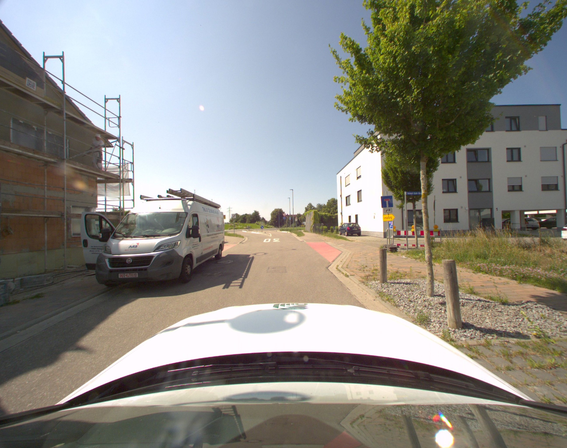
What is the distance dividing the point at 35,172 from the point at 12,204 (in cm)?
140

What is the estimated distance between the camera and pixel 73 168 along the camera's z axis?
8960 mm

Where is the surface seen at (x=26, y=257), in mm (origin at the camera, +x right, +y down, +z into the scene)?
(-9444, 1228, 7683)

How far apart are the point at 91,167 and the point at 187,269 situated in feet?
25.1

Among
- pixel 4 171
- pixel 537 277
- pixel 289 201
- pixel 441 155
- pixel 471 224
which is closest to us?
pixel 441 155

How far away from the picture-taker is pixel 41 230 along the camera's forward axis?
26.7 feet

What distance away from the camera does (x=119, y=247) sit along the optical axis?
5.09m

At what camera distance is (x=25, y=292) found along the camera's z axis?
4.96 m

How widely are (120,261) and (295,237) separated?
21.0 metres

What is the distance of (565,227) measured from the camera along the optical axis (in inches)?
460

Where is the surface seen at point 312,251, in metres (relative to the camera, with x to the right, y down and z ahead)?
(1.38, 1.57, 11.65)

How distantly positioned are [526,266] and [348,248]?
8070mm

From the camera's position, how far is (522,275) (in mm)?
4921

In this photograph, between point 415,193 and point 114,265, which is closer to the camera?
point 114,265

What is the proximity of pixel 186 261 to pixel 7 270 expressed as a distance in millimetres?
6869

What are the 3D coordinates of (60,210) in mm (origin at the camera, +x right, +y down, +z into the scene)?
(-8476, -431, 7916)

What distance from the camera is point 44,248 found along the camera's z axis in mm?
8228

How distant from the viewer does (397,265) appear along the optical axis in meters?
7.28

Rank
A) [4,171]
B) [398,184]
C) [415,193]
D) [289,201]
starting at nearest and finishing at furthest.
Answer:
[4,171] → [415,193] → [398,184] → [289,201]

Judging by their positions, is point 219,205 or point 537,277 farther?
point 219,205

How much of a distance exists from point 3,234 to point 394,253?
1456 cm

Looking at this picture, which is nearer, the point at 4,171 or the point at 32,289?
the point at 32,289

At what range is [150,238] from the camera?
535cm
